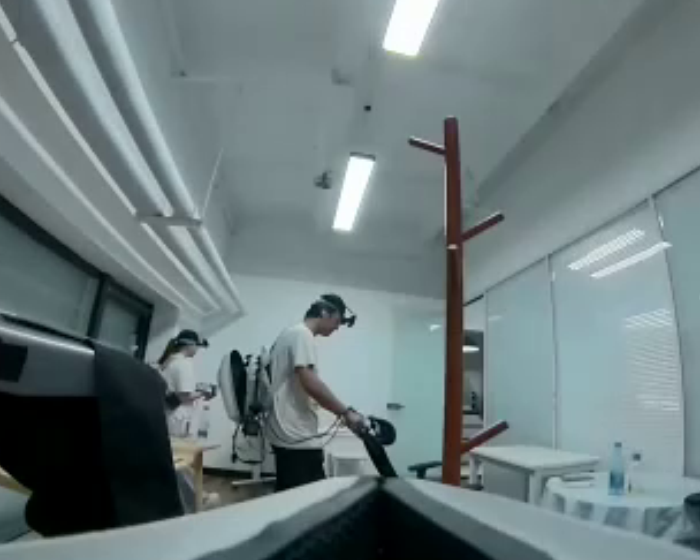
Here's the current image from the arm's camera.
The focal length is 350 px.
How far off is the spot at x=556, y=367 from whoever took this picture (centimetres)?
249.8 cm.
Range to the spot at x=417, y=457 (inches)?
165.3 in.
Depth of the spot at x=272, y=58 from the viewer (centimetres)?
231.4 cm.
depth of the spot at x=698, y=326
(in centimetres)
139.2 cm.
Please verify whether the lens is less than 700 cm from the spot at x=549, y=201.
Yes.
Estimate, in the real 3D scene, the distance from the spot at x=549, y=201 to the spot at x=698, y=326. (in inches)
71.1 in.
